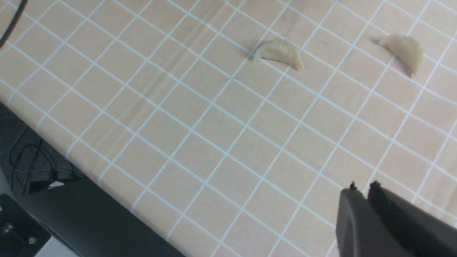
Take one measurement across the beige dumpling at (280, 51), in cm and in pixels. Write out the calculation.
Real size ≈ 4.9 cm
Opposite edges: (259, 47), (300, 56)
Size in the image = sqrt((300 - 259)^2 + (56 - 47)^2) = 42 px
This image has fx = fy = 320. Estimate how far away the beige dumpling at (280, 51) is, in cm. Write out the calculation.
Depth = focal length * real size / size in the image = 320 * 4.9 / 42 = 37.3 cm
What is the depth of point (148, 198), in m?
0.350
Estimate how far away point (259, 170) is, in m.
0.359
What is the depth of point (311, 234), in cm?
34.0
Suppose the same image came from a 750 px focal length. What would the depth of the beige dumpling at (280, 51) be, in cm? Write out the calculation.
Depth = focal length * real size / size in the image = 750 * 4.9 / 42 = 87.5 cm
